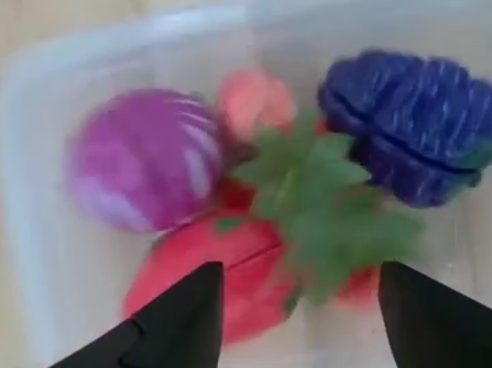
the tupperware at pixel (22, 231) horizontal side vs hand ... left
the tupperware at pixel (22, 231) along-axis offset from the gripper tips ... 3.2 inches
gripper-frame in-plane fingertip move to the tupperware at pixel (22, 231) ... 4.6 inches left; 0.8 inches down
